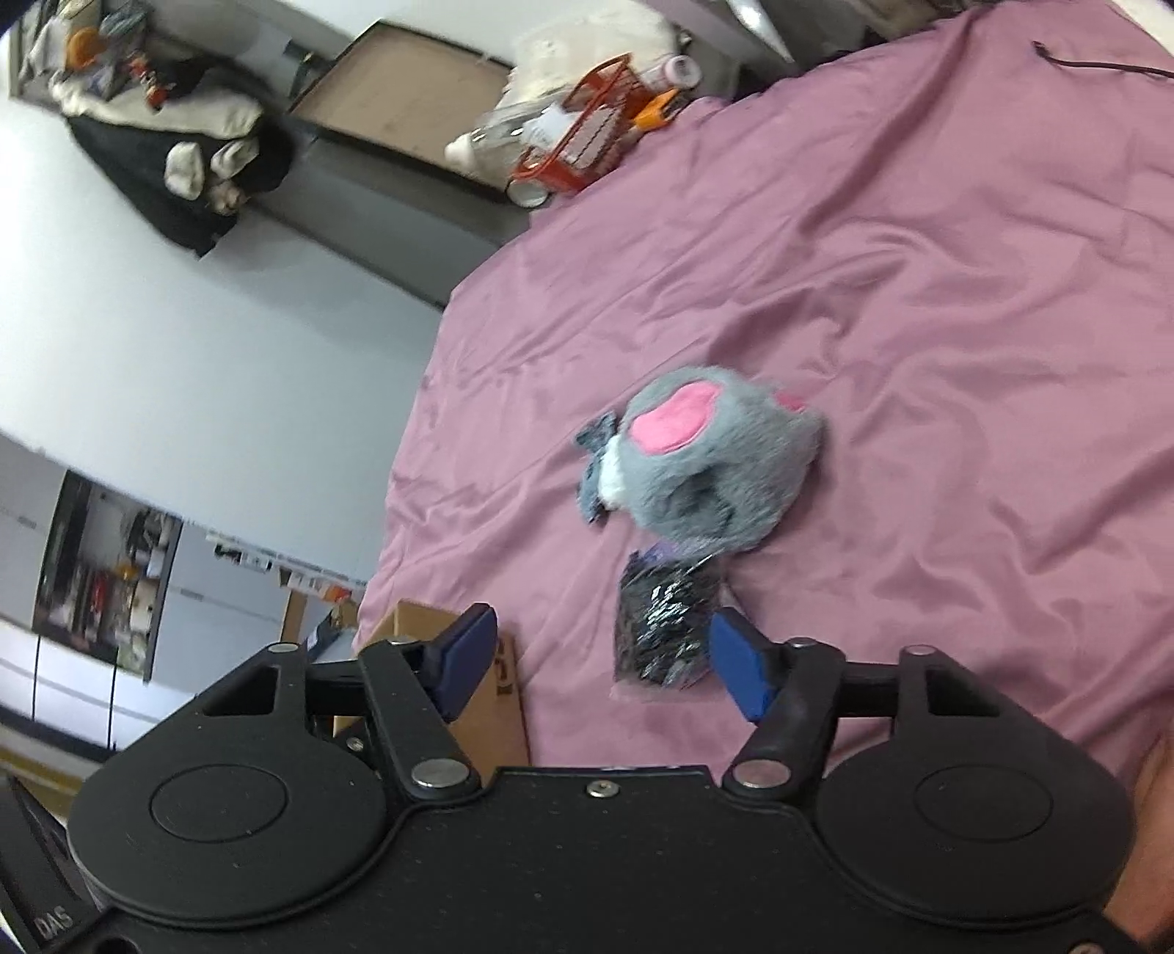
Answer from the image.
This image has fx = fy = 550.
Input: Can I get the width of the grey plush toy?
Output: Roughly 8.1cm
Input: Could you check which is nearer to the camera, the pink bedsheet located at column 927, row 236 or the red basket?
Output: The pink bedsheet
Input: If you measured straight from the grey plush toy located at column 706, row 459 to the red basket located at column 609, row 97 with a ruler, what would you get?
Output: Roughly 54.0cm
